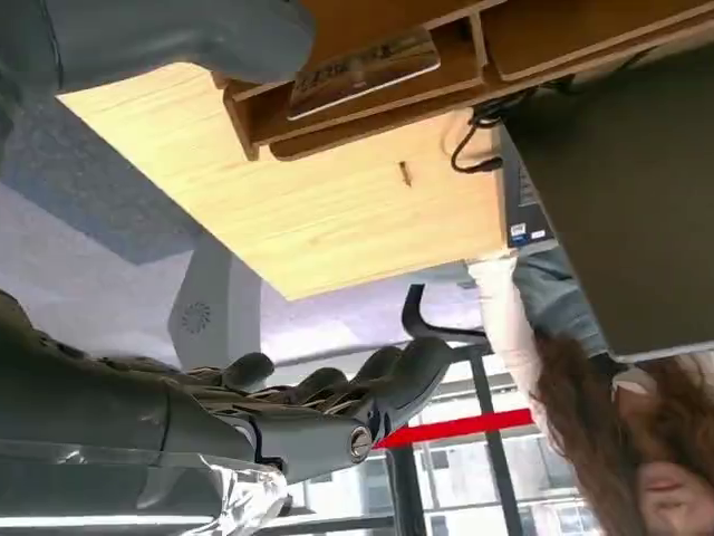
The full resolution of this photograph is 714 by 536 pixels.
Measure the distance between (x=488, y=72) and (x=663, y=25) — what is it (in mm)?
63

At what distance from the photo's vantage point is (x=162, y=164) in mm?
411

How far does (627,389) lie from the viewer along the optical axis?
0.834m

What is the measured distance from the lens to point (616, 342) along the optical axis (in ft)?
0.747

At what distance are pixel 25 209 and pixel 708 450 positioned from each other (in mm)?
1917

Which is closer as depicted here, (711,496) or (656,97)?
(656,97)

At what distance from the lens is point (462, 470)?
3382 millimetres

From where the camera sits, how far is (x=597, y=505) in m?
0.792

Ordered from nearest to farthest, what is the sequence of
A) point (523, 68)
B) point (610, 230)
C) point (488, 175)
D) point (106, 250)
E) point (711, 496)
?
point (523, 68), point (610, 230), point (488, 175), point (711, 496), point (106, 250)

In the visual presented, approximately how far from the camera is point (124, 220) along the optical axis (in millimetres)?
1673

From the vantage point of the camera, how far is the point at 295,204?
497mm

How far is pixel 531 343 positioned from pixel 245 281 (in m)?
0.900

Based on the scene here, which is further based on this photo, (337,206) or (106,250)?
(106,250)

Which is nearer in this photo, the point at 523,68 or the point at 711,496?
the point at 523,68

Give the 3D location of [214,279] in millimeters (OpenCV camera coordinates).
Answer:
(-425, 35, 1411)

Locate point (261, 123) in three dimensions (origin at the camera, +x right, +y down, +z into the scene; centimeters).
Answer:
(-4.5, -6.7, 22.2)

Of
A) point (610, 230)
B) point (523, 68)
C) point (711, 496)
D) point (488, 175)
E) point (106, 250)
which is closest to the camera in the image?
point (523, 68)

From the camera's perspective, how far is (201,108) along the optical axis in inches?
14.29

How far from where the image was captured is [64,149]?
1328 mm

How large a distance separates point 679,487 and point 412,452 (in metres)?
2.927

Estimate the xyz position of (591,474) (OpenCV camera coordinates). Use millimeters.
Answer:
(381, 336, 804)

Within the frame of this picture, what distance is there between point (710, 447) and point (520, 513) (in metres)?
2.831

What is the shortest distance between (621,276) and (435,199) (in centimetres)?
28.7
